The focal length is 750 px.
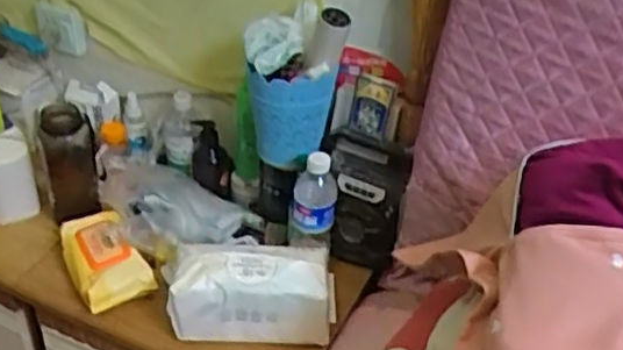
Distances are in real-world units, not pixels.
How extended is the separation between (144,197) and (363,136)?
1.208 feet

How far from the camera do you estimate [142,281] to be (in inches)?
43.46

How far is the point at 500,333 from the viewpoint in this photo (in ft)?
2.219

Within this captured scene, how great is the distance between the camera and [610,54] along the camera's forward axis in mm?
876

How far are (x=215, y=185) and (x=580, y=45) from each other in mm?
621

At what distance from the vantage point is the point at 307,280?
1.019 metres

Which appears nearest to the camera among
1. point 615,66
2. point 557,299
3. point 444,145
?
point 557,299

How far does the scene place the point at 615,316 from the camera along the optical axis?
0.659m

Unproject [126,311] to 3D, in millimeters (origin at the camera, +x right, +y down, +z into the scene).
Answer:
(-267, 196, 1077)

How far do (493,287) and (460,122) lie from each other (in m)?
0.309

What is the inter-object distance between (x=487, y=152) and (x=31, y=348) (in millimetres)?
806

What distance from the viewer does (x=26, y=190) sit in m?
1.232

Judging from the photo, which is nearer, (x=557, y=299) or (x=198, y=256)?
(x=557, y=299)

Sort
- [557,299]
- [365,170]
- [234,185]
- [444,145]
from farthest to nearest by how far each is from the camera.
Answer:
[234,185]
[365,170]
[444,145]
[557,299]

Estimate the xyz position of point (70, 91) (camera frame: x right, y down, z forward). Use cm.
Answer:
(-42.2, -14.7, 131.8)

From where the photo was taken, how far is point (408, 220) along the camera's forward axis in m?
1.083

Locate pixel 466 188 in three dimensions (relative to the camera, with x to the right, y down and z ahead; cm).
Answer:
(21.0, 1.9, 102.0)

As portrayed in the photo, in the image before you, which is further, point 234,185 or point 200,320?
point 234,185

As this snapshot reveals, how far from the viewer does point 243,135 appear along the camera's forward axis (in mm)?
1209

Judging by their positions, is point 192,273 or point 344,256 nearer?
point 192,273

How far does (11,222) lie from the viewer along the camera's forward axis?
48.01 inches

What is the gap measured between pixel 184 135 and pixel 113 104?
0.179 m

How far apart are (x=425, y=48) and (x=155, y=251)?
1.662 ft
